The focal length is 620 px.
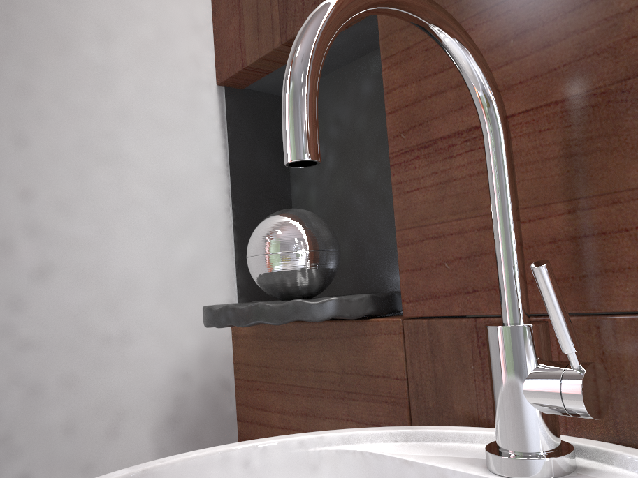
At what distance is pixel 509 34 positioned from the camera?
18.7 inches

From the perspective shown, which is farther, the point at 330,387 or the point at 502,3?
the point at 330,387

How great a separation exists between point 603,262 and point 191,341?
52cm

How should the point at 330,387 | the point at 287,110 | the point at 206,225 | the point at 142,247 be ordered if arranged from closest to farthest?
1. the point at 287,110
2. the point at 330,387
3. the point at 142,247
4. the point at 206,225

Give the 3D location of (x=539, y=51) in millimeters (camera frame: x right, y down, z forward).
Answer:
(163, -139, 455)

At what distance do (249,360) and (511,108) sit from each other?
0.46 metres

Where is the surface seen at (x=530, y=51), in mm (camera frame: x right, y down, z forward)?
(158, -141, 462)

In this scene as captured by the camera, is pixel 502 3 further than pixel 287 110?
Yes

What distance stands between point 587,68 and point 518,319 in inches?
7.1

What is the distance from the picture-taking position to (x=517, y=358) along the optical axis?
15.6 inches

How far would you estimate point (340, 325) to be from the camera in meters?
0.64

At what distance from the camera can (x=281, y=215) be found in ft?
2.17

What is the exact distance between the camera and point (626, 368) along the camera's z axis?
1.33 ft

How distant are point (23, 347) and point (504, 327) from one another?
0.51 m

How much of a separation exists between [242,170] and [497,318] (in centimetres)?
47

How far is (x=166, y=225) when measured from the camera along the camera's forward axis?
0.77 meters

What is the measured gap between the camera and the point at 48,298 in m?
0.68

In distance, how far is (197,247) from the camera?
0.80 meters

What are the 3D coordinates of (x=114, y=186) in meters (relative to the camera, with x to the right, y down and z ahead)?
(-0.24, -0.06, 0.74)

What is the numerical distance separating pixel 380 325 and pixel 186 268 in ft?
0.99

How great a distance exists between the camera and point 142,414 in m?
0.73

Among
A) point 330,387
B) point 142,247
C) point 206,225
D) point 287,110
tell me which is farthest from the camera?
point 206,225
